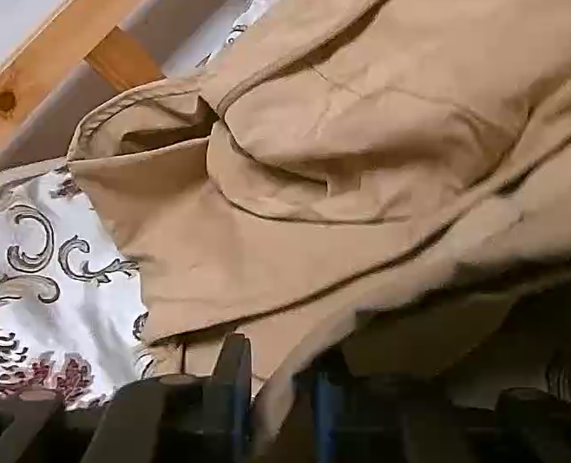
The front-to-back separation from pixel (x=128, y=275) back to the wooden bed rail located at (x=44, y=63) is 0.106 m.
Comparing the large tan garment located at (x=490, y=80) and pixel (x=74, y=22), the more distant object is pixel (x=74, y=22).
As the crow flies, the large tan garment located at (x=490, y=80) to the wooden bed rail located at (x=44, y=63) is 0.438 m.
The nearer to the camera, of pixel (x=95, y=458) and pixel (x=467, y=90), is pixel (x=95, y=458).
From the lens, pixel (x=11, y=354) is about 0.423 m away.
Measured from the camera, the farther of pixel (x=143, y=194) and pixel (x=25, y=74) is pixel (x=25, y=74).
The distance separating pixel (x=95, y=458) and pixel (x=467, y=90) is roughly 0.262 m.
